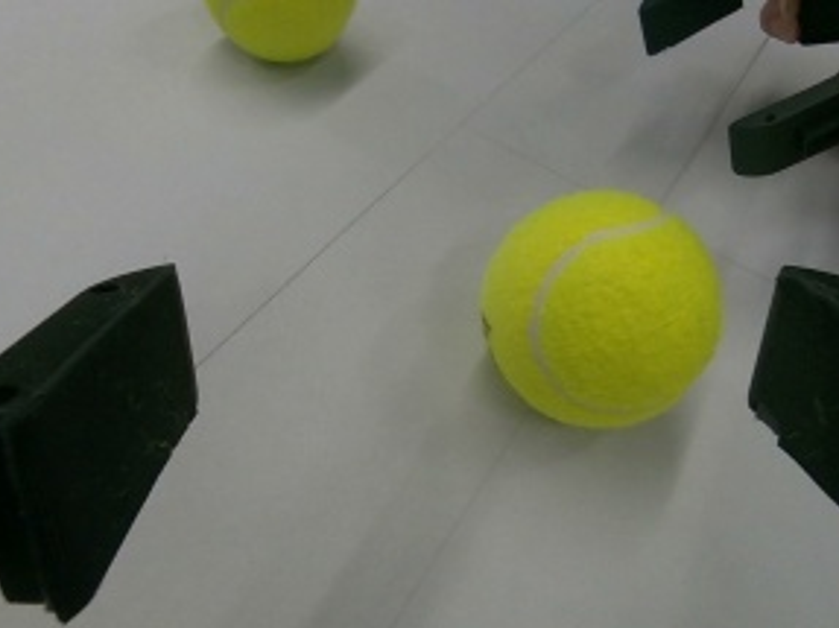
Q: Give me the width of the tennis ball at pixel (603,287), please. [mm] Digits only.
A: 62
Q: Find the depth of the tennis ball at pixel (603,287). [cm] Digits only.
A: 15.4
